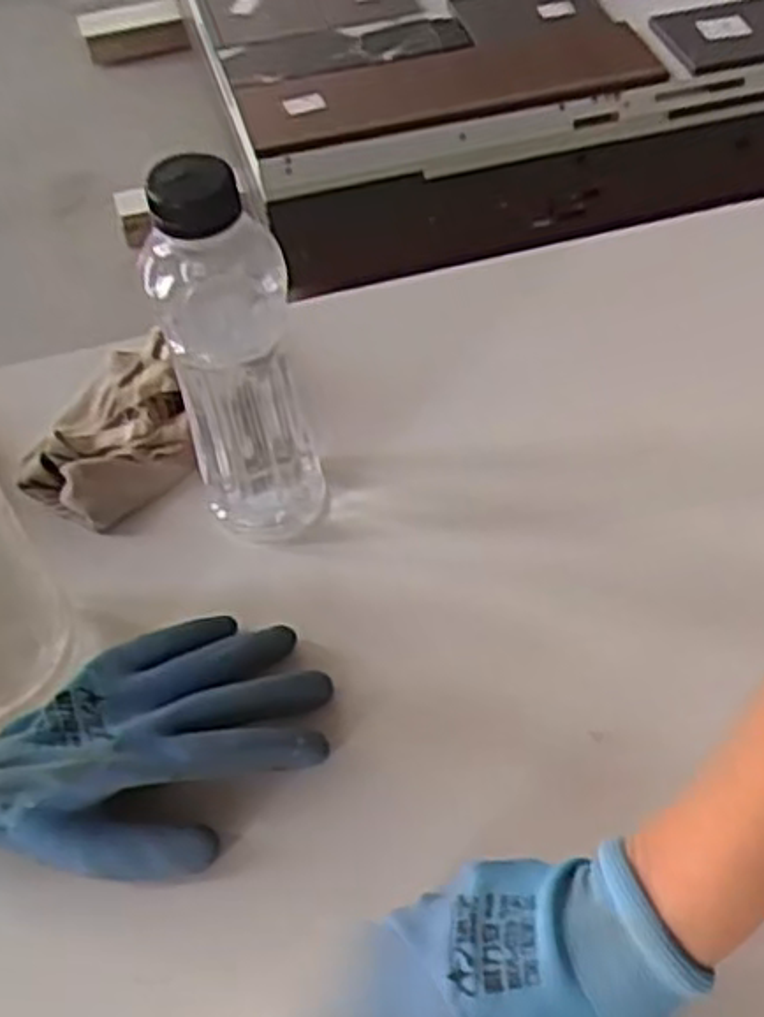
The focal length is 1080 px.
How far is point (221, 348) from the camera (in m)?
0.528
